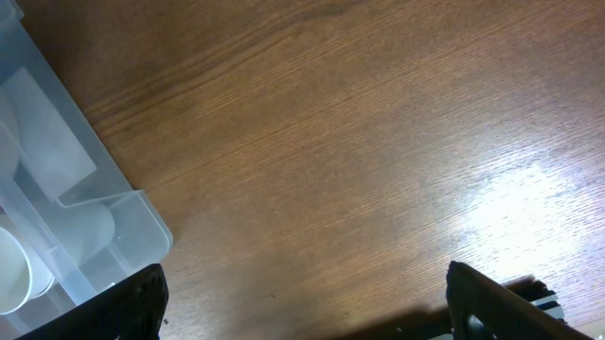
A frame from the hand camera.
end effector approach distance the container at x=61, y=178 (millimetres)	221
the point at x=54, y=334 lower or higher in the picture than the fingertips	lower
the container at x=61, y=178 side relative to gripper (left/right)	left
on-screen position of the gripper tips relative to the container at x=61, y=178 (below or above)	below
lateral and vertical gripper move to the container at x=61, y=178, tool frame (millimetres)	left by 258, down by 74
